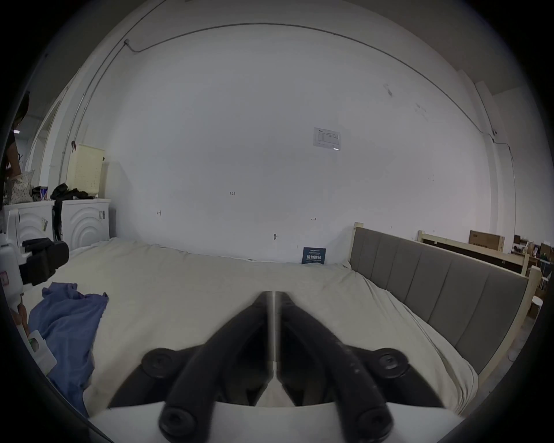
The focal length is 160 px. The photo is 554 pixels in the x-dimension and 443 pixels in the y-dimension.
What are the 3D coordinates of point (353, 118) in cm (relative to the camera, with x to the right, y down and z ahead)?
(65.3, -88.8, 112.0)

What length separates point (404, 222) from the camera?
47.98 inches

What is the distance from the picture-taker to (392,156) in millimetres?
1160

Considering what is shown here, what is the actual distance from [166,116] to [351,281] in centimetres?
192.7

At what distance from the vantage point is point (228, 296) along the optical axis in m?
0.613

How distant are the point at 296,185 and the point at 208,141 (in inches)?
30.37

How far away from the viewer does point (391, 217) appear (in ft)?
3.969

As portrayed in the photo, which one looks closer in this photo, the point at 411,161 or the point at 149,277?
the point at 149,277

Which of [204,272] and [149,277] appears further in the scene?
[204,272]

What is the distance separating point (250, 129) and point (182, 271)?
3.534 ft

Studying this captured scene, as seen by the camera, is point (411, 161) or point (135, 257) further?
point (411, 161)

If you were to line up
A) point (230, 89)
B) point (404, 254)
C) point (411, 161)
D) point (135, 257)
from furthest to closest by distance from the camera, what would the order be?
point (411, 161)
point (230, 89)
point (135, 257)
point (404, 254)

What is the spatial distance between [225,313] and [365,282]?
0.722 m

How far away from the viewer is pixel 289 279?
85.9 centimetres

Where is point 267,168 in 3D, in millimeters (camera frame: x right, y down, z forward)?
(-67, -385, 1146)

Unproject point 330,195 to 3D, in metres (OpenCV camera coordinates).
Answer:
(0.398, -0.197, 1.178)

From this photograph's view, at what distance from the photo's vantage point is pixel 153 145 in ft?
3.542

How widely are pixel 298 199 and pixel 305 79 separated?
110.2 centimetres

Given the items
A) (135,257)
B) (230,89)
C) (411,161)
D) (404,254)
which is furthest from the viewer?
(411,161)

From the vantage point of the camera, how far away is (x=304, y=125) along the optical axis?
111.9 cm

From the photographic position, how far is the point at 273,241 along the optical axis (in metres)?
1.194

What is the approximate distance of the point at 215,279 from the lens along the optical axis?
747 mm

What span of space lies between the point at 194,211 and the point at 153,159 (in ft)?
2.119
